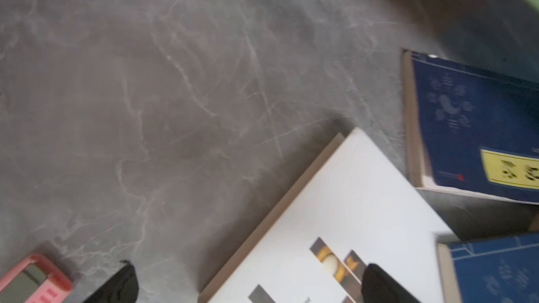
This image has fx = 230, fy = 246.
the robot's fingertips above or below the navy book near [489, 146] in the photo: below
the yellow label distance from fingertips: 296mm
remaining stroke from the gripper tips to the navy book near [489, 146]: 143mm
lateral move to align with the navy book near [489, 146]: right by 240mm
